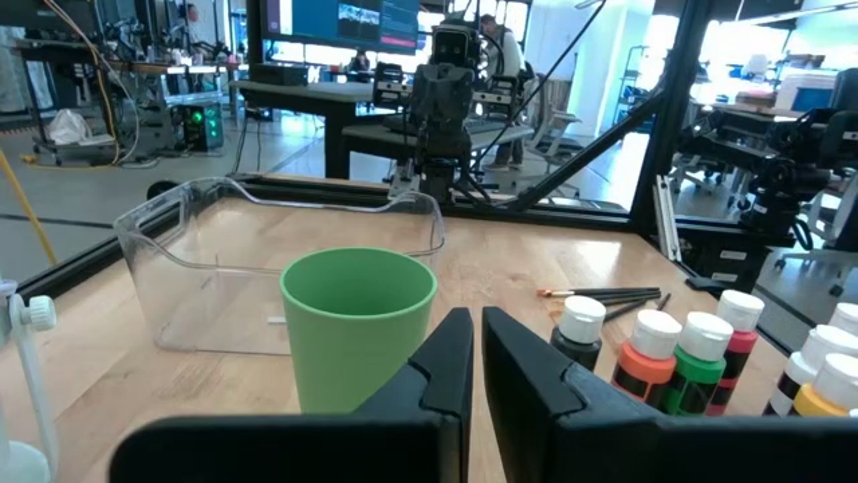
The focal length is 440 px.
> Left or right of the gripper: the green cup at (358, 290)? Use a full sentence.
The green cup at (358, 290) is positioned to the gripper's left.
> What forward distance along the tool axis separates the fingertips from the green cup at (358, 290), in cm? Use a full sentence.
Depth-wise, along the approach, the green cup at (358, 290) lies in front of the fingers by 15.3 centimeters.
